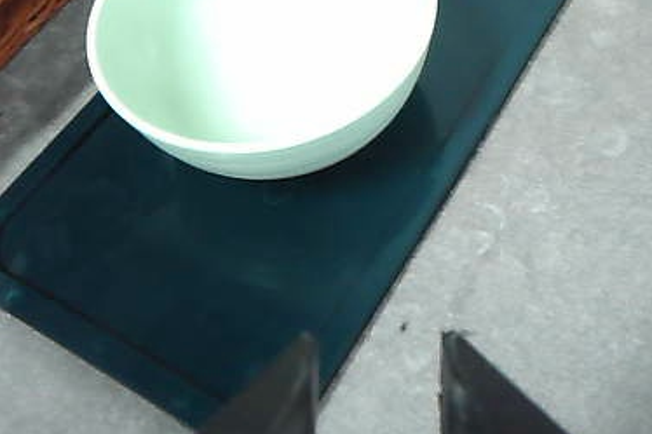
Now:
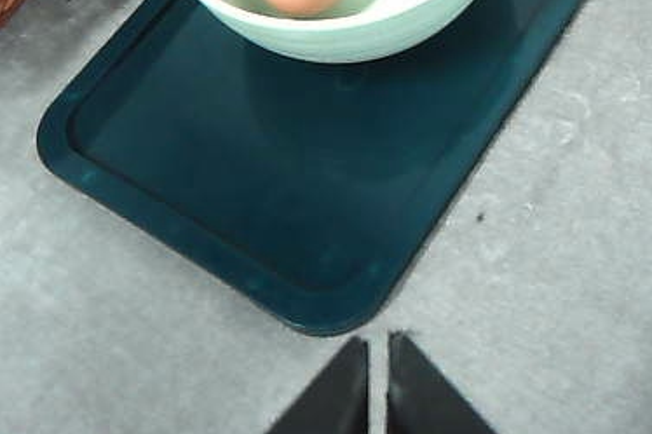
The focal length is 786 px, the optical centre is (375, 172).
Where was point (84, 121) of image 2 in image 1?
[10, 237]
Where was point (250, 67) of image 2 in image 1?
[177, 184]
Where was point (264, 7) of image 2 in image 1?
[193, 125]
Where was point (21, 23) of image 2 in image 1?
out of view
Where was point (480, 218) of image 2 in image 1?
[403, 328]
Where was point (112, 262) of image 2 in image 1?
[35, 383]
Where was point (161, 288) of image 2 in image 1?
[85, 409]
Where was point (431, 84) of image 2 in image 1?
[355, 197]
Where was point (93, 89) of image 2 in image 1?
[20, 206]
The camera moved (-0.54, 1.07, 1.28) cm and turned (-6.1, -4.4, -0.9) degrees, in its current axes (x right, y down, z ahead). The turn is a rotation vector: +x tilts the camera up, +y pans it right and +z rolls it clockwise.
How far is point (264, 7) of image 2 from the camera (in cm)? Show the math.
Same point in image 1: (193, 125)
Lens distortion: small
Without the rotation = (193, 125) rotated by (6.1, 4.4, 0.9) degrees = (255, 39)
Disparity in y = 39 - 7 = 32 px
Pixels from centre = 39 - 172 = -133 px
Depth = (focal length * move down - pixels from centre * move ahead) / disparity = (786 * 1.07 - (-133) * 1.28) / 32 = (841.02 - (-170.24)) / 32 = 1011.26 / 32 = 31.6 cm
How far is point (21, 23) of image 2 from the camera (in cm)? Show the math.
Same point in image 1: out of view, so can't triangulate
Depth by eye: about 35.5 cm
